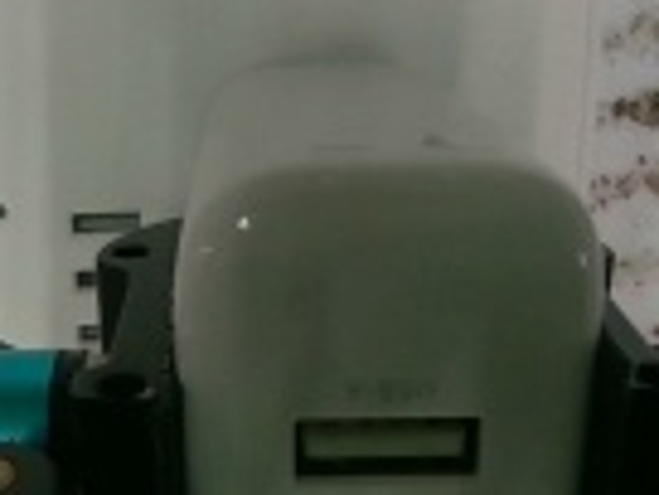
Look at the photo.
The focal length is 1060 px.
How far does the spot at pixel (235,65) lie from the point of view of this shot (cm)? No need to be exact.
11 cm

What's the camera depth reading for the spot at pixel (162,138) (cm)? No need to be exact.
12 cm

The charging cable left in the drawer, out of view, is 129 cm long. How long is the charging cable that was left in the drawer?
129 cm

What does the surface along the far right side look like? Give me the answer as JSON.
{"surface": "pale with dark brownish speckles"}

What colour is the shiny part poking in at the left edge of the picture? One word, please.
Teal

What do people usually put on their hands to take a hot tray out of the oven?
Oven mitts

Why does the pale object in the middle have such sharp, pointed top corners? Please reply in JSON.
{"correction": "The top corners of the pale object are not sharp or pointed; they are smoothly rounded."}

